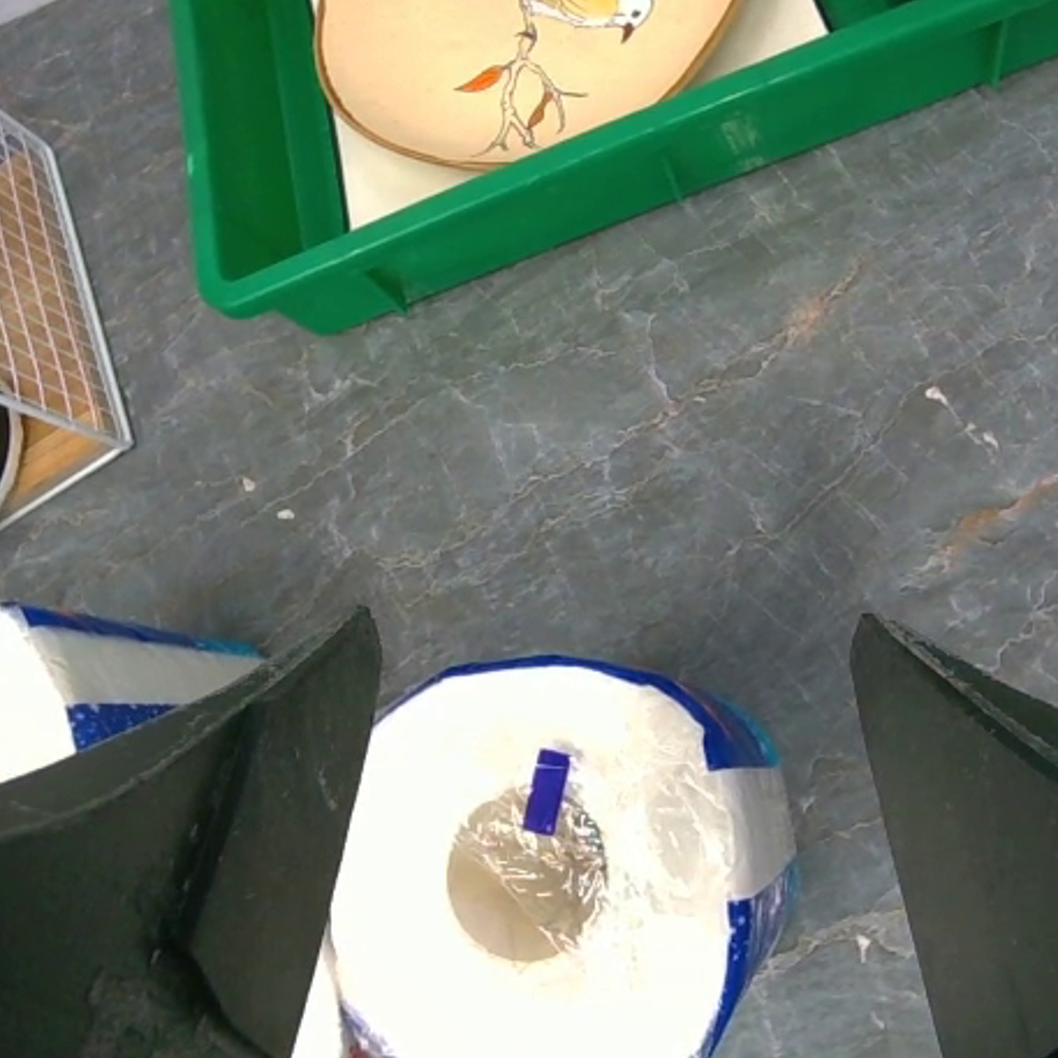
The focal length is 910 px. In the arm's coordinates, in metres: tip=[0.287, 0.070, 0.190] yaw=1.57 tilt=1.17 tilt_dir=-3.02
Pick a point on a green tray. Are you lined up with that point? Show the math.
Green tray: pixel (292, 179)
Going straight down, the gripper lands at: (765, 711)
Offset right in the picture ≈ -0.206 m
Offset up in the picture ≈ 0.250 m
Picture right, in the arm's axes = (cos(yaw), sin(yaw)) = (cos(1.57), sin(1.57)) = (0.001, 1.000)
Picture up, in the arm's axes = (-sin(yaw), cos(yaw)) = (-1.000, 0.001)
Move = offset right · picture right + offset up · picture up = -0.206 · (0.001, 1.000) + 0.250 · (-1.000, 0.001) = (-0.250, -0.206) m
Target = tip + move = (0.287, 0.070) + (-0.250, -0.206) = (0.037, -0.136) m
Distance to move = √((-0.250)² + (-0.206)²) = 0.324 m
Lined up (within 0.02 m)? 0.324 ≥ 0.02, so no
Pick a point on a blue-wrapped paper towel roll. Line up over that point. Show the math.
Blue-wrapped paper towel roll: pixel (5, 688)
Going straight down, the gripper lands at: (765, 711)
Offset right in the picture ≈ -0.203 m
Offset up in the picture ≈ 0.005 m
Picture right, in the arm's axes = (cos(yaw), sin(yaw)) = (cos(1.57), sin(1.57)) = (0.001, 1.000)
Picture up, in the arm's axes = (-sin(yaw), cos(yaw)) = (-1.000, 0.001)
Move = offset right · picture right + offset up · picture up = -0.203 · (0.001, 1.000) + 0.005 · (-1.000, 0.001) = (-0.005, -0.203) m
Target = tip + move = (0.287, 0.070) + (-0.005, -0.203) = (0.282, -0.133) m
Distance to move = √((-0.005)² + (-0.203)²) = 0.203 m
Lined up to begin with (within 0.02 m)? 0.203 ≥ 0.02, so no
